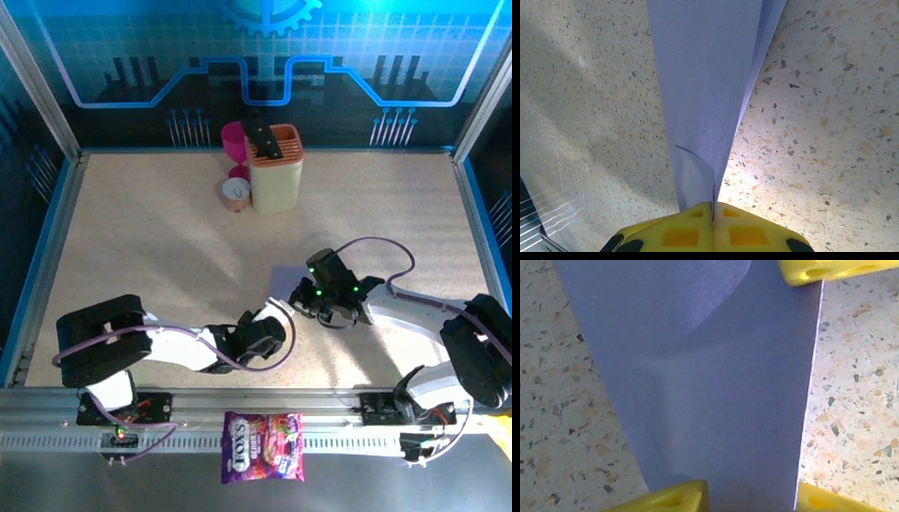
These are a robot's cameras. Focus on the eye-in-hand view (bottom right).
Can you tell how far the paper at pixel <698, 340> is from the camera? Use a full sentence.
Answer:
The paper at pixel <698, 340> is at a depth of 4.5 inches.
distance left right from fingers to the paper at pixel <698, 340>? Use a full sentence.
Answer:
The horizontal offset in the image from the tool tip to the paper at pixel <698, 340> is 0.5 inches to the left.
